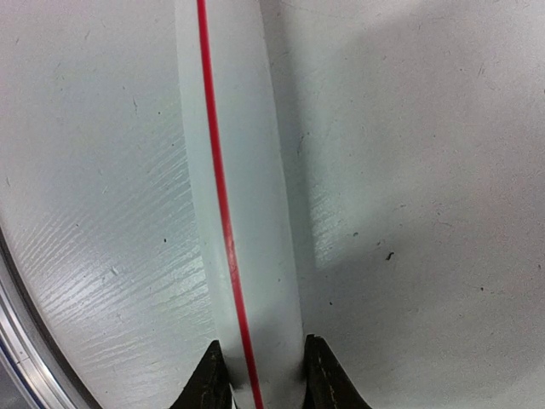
From where the picture was taken, the surface at <206, 129> is about 8.1 centimetres away.
The scene depth at the surface at <465, 328> is 8.6 centimetres.
The distance between the lens and the surface at <369, 114> is 8.6 centimetres.
The surface at <471, 91> sits 7.6 centimetres from the camera.
